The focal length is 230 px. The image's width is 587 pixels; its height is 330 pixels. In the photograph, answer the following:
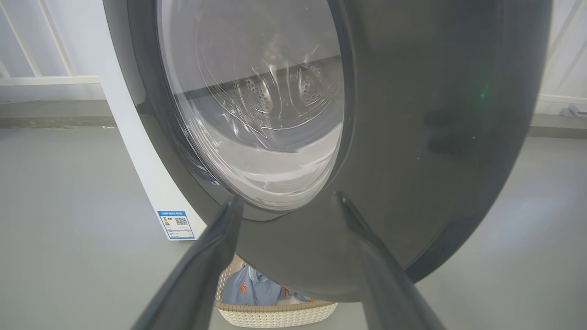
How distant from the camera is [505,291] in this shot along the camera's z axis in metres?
0.514

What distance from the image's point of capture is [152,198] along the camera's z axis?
19.68 inches

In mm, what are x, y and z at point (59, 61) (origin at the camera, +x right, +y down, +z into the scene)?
(-1054, -446, 962)

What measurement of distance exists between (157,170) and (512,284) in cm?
86.9

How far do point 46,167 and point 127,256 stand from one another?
675mm

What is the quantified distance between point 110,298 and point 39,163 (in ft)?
2.658

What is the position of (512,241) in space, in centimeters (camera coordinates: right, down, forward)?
(65.2, 24.3, 64.0)

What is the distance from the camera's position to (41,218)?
0.635 meters

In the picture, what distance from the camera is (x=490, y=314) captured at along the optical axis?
0.469 meters

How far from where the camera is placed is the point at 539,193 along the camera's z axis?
0.837 m

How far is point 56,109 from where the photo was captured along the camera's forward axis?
43.09 inches

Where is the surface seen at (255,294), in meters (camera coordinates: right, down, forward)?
(-0.072, 0.263, 0.435)

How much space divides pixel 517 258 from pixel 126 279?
1.004 m

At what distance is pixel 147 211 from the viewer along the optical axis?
68.4cm

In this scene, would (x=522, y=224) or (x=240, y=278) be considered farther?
(x=522, y=224)

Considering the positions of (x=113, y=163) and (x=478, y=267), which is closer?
(x=478, y=267)

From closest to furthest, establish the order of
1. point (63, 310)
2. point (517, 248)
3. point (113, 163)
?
point (63, 310) → point (517, 248) → point (113, 163)

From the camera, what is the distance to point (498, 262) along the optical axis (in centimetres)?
58.2

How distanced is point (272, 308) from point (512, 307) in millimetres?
558

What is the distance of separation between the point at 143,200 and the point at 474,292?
3.140 feet

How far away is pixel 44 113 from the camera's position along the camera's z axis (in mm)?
1058

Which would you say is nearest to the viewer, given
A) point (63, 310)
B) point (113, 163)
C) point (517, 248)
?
point (63, 310)

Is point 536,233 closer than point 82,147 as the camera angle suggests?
Yes
